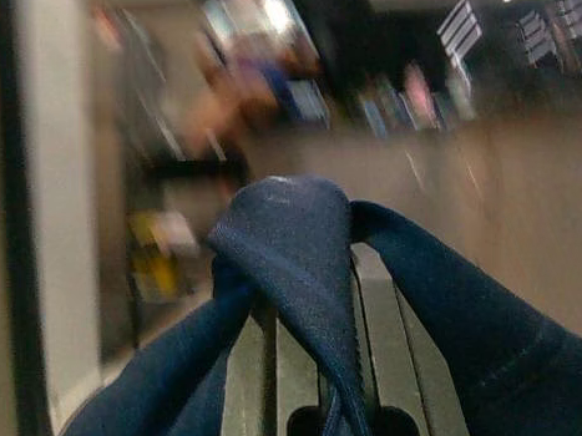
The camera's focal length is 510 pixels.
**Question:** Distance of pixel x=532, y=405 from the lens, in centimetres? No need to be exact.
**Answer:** About 10 centimetres from the camera.

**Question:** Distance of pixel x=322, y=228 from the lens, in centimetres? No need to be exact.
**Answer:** About 9 centimetres from the camera.

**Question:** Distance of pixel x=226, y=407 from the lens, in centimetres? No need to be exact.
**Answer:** About 7 centimetres from the camera.

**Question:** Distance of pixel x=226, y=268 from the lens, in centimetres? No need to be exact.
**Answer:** About 9 centimetres from the camera.

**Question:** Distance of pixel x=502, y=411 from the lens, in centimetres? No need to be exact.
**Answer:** About 9 centimetres from the camera.

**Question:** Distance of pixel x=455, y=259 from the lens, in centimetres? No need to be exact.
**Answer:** About 11 centimetres from the camera.

